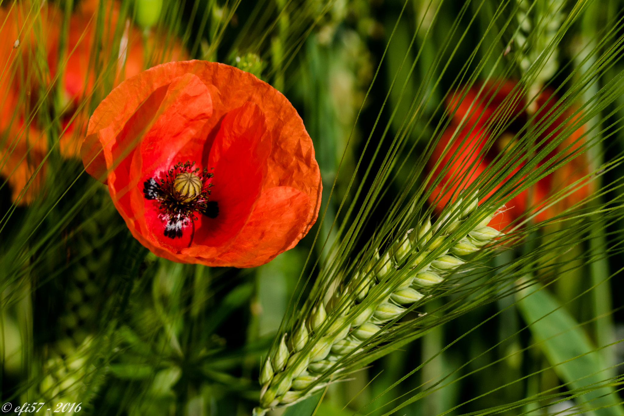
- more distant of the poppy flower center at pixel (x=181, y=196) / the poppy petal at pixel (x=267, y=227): the poppy flower center
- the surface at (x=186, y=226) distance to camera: 19.2 centimeters
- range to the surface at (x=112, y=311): 17.2 centimeters
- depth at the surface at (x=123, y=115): 14.6 centimeters
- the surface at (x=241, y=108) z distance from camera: 15.9 centimeters
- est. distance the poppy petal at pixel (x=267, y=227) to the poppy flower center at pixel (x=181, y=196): 3.9 centimeters
